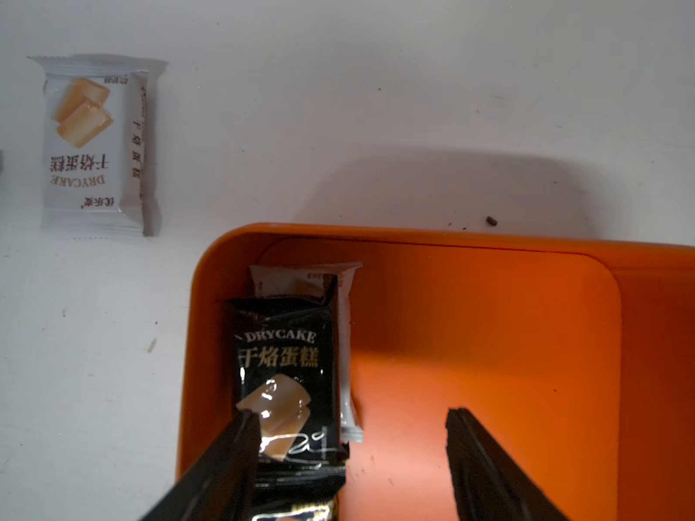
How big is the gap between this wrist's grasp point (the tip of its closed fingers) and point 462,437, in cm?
3.3

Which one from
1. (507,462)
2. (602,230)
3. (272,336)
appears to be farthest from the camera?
(602,230)

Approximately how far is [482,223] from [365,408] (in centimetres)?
10.5

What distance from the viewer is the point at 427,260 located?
0.479 ft

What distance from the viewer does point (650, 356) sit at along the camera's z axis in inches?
4.91

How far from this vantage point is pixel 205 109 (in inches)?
6.16

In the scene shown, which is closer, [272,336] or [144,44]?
[272,336]

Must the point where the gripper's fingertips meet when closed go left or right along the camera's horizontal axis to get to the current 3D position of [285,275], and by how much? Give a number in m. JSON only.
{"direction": "left", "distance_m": 0.030}

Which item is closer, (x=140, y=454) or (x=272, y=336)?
(x=272, y=336)

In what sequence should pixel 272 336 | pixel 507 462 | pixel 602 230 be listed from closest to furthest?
pixel 507 462
pixel 272 336
pixel 602 230

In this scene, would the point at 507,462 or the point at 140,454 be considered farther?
the point at 140,454

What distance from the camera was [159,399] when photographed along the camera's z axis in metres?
0.15

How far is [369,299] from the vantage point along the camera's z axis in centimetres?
14.7

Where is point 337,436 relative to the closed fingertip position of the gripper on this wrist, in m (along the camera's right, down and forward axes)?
(-0.006, 0.018, 0.025)

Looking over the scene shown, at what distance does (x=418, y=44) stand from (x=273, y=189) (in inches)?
4.09

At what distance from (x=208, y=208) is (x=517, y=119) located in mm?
166

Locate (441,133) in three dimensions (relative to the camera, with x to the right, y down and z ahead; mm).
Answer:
(49, -62, 149)

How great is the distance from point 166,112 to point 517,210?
0.627 feet

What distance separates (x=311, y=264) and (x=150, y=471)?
5.11 inches

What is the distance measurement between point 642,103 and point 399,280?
0.491 feet

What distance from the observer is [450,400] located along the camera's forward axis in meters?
0.14

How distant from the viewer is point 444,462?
144mm

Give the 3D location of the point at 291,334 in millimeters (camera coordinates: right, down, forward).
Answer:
(-22, 27, 115)

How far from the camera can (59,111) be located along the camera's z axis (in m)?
0.15

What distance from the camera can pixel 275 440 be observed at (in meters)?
0.12

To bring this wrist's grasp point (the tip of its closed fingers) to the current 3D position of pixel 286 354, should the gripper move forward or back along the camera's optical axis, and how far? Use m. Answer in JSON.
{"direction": "forward", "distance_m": 0.021}

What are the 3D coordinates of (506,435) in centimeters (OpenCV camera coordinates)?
(7.8, 8.0, 14.3)
